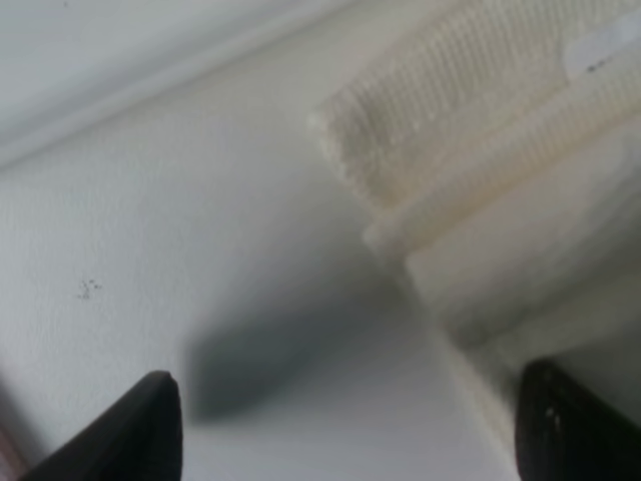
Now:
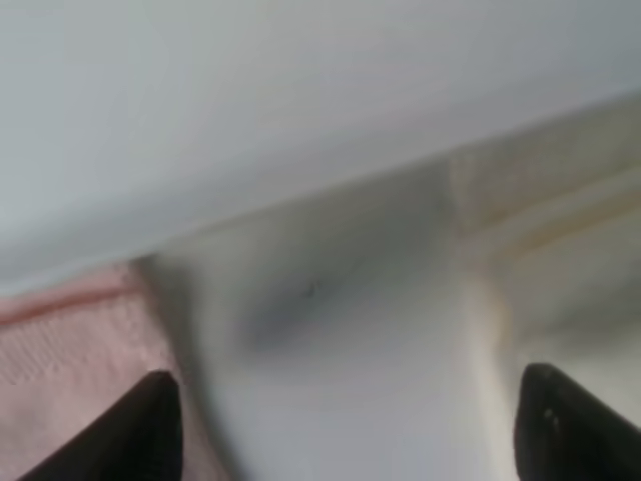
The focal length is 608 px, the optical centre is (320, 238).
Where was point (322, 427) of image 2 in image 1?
hidden
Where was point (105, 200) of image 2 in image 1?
out of view
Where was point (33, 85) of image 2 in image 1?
out of view
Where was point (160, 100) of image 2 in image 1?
out of view
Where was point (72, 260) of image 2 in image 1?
out of view
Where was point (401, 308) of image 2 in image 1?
[215, 310]
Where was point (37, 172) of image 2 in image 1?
out of view
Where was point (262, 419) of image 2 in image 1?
hidden
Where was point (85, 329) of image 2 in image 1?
out of view
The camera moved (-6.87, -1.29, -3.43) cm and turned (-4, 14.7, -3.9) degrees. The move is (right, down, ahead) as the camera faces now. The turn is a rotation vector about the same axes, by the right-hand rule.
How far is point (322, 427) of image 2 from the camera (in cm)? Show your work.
Match in image 1: hidden, so can't triangulate
Estimated depth ≈ 15.3 cm
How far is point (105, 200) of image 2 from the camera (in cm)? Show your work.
Match in image 1: out of view, so can't triangulate
Estimated depth ≈ 11.7 cm
